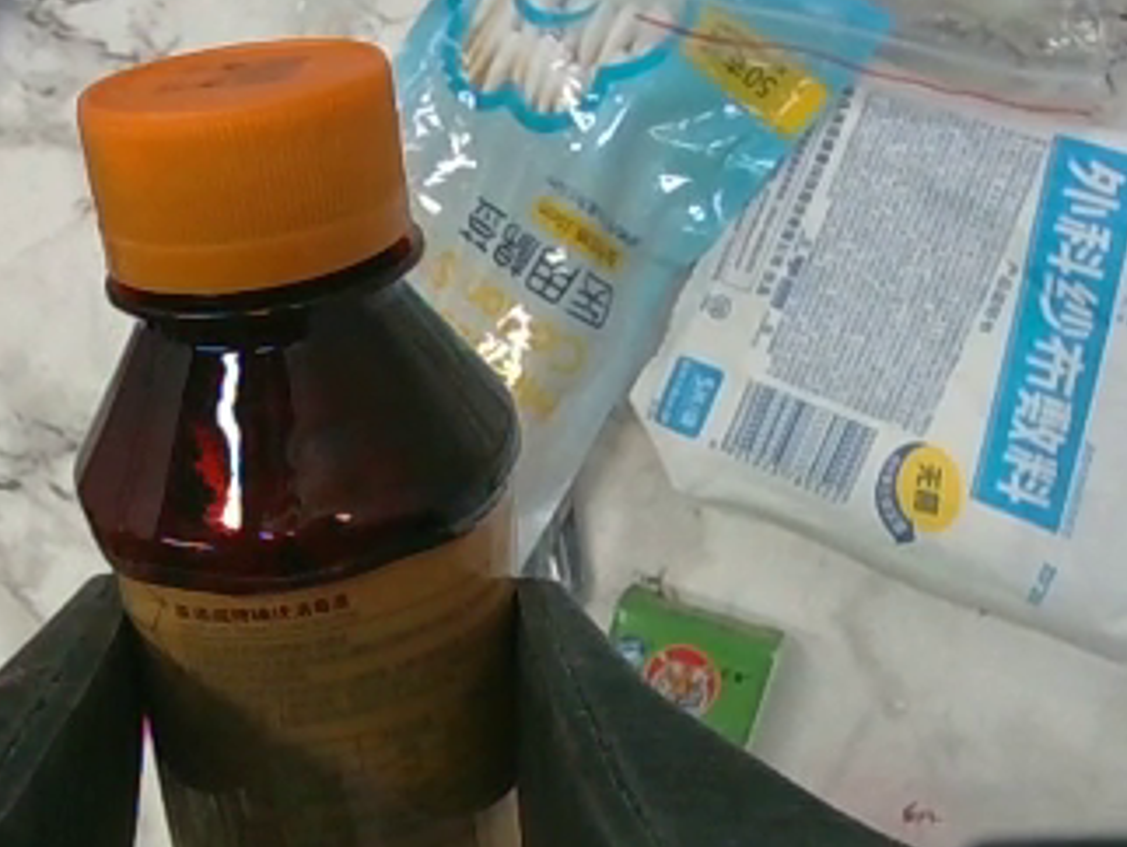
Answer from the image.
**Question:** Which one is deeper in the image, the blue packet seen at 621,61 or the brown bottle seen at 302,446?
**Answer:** The blue packet.

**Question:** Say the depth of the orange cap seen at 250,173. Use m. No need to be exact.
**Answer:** Around 0.11 meters.

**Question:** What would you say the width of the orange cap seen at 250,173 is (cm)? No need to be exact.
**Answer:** Around 3 centimeters.

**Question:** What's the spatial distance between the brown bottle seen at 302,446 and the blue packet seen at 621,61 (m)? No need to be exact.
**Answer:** Around 0.20 meters.

